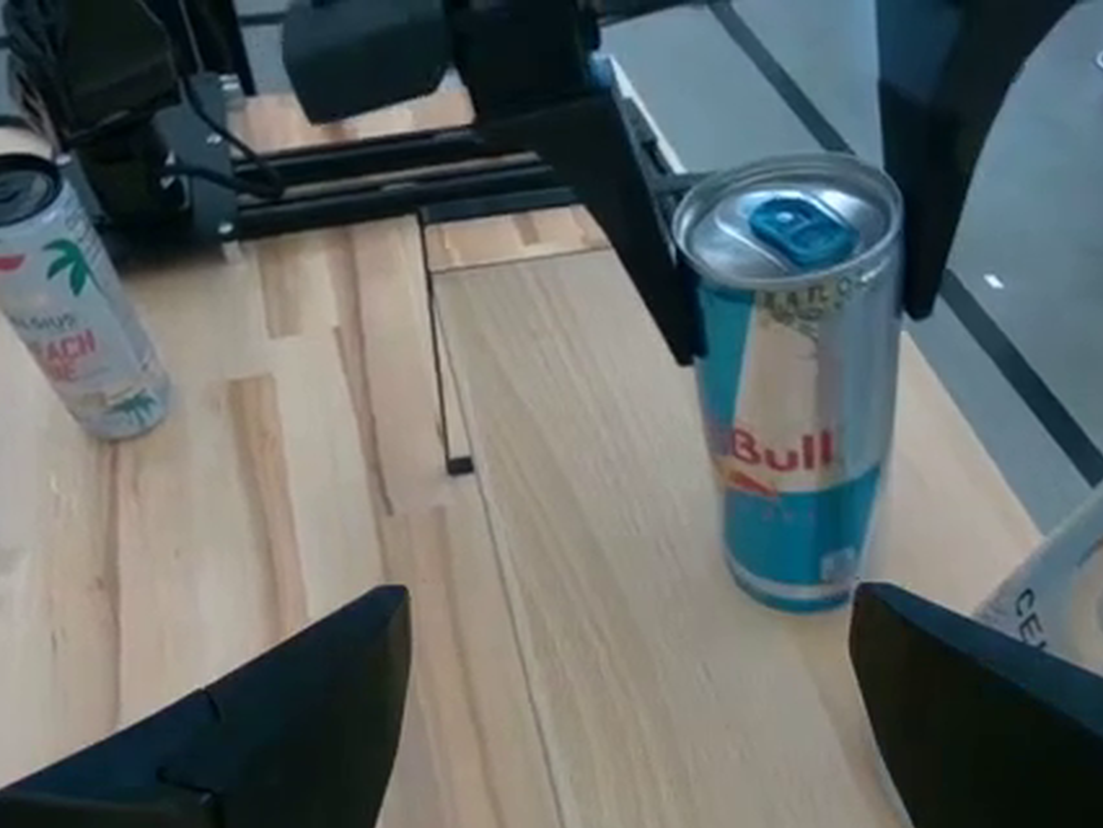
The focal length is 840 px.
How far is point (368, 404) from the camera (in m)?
0.515
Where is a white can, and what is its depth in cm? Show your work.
Location: (9, 205)
Endpoints: (14, 326), (108, 262)
Span in pixels = sqrt((108 - 14)^2 + (326 - 262)^2) = 114 px
Actual span ≈ 5.5 cm
Depth = focal length * actual span / span in pixels = 840 * 5.5 / 114 = 40.5 cm
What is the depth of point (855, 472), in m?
0.230
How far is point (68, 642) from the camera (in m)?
0.419
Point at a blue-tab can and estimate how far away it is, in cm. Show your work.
Location: (791, 221)
Endpoints: (700, 399), (894, 369)
Span in pixels = sqrt((894 - 700)^2 + (399 - 369)^2) = 196 px
Actual span ≈ 4.9 cm
Depth = focal length * actual span / span in pixels = 840 * 4.9 / 196 = 21.0 cm
